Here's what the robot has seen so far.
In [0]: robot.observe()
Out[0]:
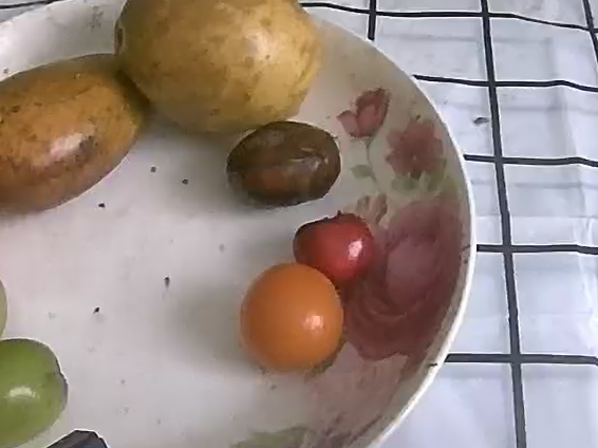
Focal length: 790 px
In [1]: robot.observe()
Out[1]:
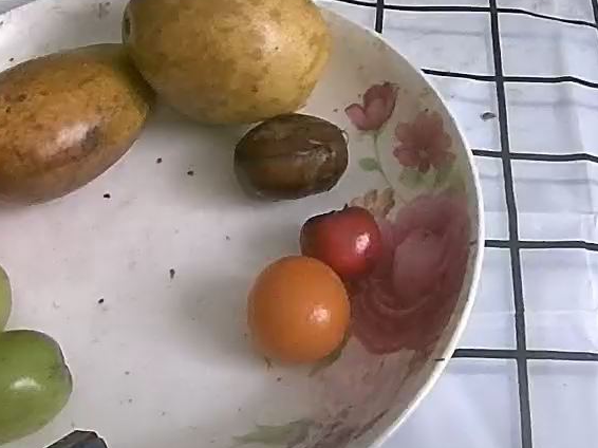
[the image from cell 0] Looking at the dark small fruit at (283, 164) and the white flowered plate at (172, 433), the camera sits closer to the white flowered plate.
